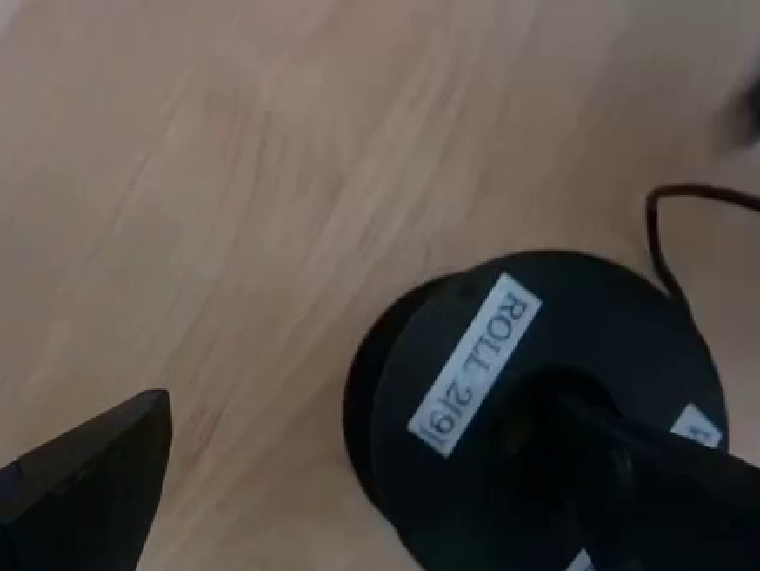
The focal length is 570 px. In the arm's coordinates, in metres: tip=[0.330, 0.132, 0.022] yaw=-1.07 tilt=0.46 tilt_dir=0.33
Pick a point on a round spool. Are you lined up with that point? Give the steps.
Round spool: pixel (463, 493)
Going straight down, the gripper lands at: (355, 417)
Error right in the image ~ 0.017 m
Error up in the image ~ -0.013 m
Image right, in the arm's axes = (cos(yaw), sin(yaw)) = (cos(-1.07), sin(-1.07)) = (0.480, -0.877)
Image up, in the arm's axes = (-sin(yaw), cos(yaw)) = (0.877, 0.480)
Move = error right * image right + error up * image up = 0.017 * (0.480, -0.877) + (-0.013) * (0.877, 0.480) = (-0.003, -0.021) m
Goal = tip + move = (0.330, 0.132) + (-0.003, -0.021) = (0.327, 0.111) m
Distance to move = sqrt((-0.003)**2 + (-0.021)**2) = 0.021 m
Lined up (within 0.02 m)? 0.021 >= 0.02, so no
